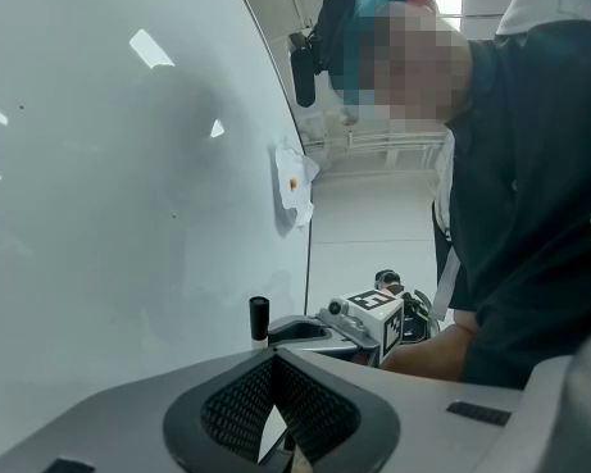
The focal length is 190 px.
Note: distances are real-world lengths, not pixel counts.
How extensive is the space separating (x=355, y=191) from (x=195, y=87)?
249.2 cm

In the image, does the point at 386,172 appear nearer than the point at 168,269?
No

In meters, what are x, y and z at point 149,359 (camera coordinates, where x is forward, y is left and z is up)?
(0.109, 0.113, -0.097)

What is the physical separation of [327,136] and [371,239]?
1.23 m

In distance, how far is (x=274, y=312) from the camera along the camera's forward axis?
366 millimetres

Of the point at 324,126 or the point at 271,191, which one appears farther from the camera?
the point at 324,126

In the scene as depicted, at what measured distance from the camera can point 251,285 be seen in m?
0.28

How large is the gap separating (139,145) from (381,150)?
262.6 cm

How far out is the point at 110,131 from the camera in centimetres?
9.3

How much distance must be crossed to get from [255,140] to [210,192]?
171mm

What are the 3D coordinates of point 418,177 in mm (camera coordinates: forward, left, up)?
(2390, -1658, 802)

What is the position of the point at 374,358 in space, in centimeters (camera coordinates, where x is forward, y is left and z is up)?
(19.3, -9.5, -13.8)

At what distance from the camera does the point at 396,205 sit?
2.28 meters

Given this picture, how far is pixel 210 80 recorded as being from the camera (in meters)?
0.20

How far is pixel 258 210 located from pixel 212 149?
0.13 m

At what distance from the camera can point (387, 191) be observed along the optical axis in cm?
238.3

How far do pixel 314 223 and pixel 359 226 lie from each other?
1.749ft

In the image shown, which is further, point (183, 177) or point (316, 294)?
point (316, 294)

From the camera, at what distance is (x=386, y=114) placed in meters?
1.81

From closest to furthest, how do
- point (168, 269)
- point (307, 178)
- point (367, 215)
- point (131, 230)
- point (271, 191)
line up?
point (131, 230)
point (168, 269)
point (271, 191)
point (307, 178)
point (367, 215)

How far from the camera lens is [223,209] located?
0.740ft

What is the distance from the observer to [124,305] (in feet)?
0.33

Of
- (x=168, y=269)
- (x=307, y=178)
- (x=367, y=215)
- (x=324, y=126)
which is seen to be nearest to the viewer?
(x=168, y=269)
